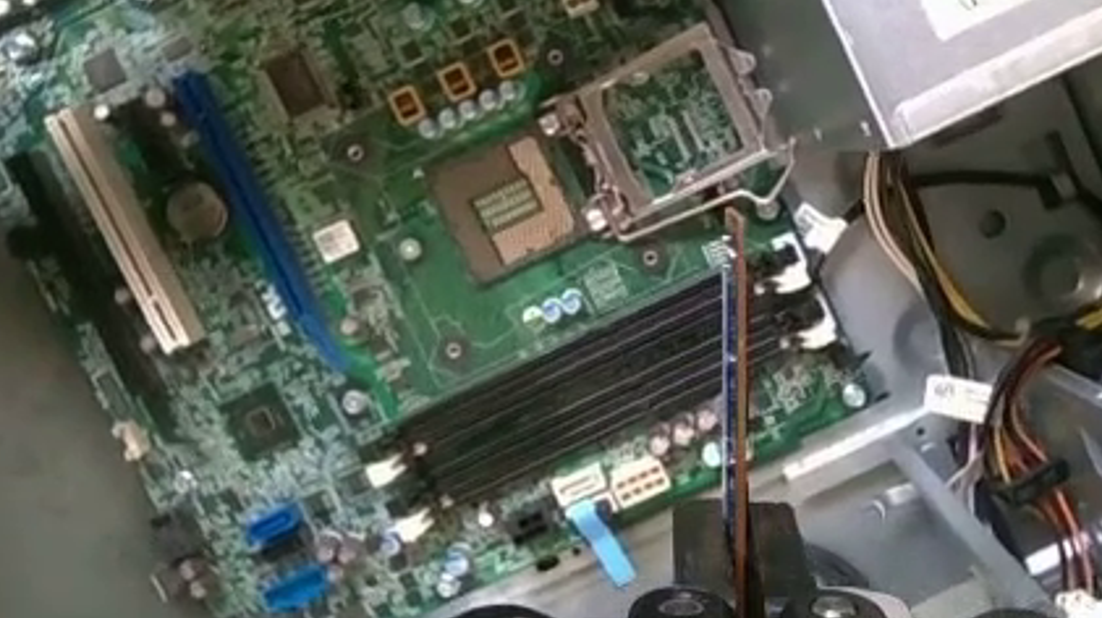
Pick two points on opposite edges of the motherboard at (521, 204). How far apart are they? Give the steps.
True size ≈ 24.9 cm
Edge pixels: (102, 403), (758, 93)
Size in pixels = sqrt((758 - 102)^2 + (403 - 93)^2) = 726 px
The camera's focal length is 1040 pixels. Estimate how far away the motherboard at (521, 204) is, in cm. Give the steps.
Depth = focal length * true size / size in pixels = 1040 * 24.9 / 726 = 35.7 cm
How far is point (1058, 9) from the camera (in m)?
0.21
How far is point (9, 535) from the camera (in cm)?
29.6
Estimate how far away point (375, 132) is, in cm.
35.1
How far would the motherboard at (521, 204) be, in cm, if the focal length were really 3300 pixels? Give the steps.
Depth = focal length * true size / size in pixels = 3300 * 24.9 / 726 = 113.2 cm
